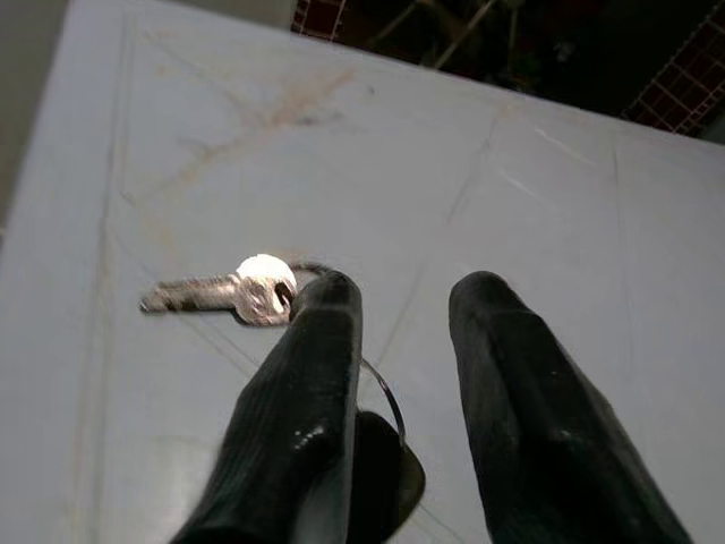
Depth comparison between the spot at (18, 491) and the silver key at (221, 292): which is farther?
That's the silver key at (221, 292).
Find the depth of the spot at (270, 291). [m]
About 0.163 m from the camera.
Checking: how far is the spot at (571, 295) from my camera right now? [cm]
Roughly 23.8 cm from the viewpoint.
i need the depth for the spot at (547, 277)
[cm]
Looks like 24.0 cm.
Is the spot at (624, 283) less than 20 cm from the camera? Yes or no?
no
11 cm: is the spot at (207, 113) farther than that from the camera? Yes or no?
yes
